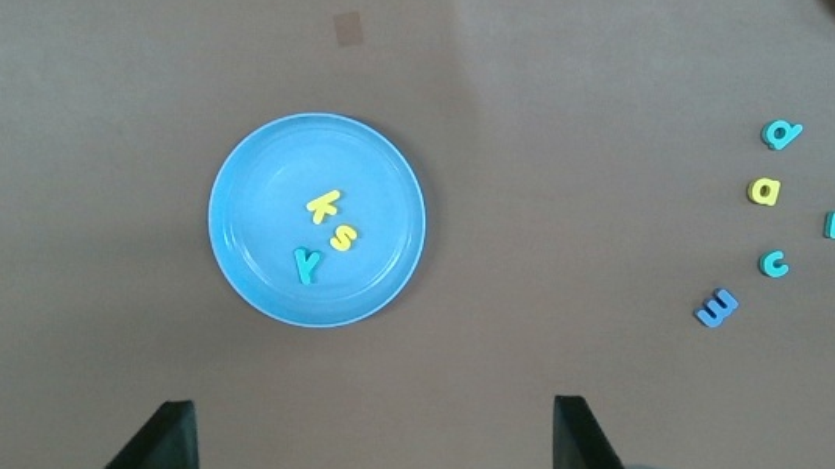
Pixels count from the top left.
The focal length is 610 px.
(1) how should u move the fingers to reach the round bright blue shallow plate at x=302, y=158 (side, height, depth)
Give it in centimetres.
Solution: Left by 9.6 centimeters, up by 4.9 centimeters, forward by 40.3 centimeters
